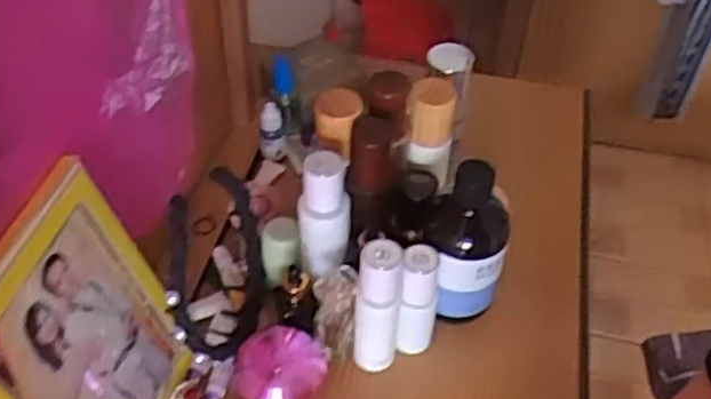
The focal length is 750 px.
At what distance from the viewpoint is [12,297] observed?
451 millimetres

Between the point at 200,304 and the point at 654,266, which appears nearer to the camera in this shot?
the point at 200,304

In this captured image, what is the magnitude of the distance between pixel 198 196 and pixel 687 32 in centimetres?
100.5

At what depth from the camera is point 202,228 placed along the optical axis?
721mm

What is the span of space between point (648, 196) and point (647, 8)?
0.430 m

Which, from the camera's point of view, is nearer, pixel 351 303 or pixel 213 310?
pixel 351 303

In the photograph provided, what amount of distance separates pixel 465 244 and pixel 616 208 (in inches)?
42.85

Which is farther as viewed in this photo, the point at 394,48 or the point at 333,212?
the point at 394,48

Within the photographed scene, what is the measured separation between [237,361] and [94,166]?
7.58 inches

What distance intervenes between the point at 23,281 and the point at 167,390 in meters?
0.189

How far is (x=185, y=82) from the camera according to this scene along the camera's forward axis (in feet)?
1.786

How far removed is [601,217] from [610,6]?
0.454m

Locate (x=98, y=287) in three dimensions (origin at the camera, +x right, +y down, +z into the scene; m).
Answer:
(-0.183, 0.063, 0.534)

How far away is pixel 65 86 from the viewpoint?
1.746ft

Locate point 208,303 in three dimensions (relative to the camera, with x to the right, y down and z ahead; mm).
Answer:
(-131, 93, 670)

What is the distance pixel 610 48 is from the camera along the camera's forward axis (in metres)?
1.427

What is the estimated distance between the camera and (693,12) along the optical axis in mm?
1330

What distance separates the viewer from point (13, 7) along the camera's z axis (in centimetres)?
49.0

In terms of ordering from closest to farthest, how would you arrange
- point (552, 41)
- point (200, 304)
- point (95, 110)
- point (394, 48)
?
point (95, 110), point (200, 304), point (552, 41), point (394, 48)

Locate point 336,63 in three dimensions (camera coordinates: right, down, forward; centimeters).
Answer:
(-2.2, -15.7, 86.2)

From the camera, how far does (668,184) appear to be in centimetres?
160.9

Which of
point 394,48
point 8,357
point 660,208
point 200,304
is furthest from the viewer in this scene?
point 394,48

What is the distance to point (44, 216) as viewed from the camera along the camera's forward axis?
483 millimetres
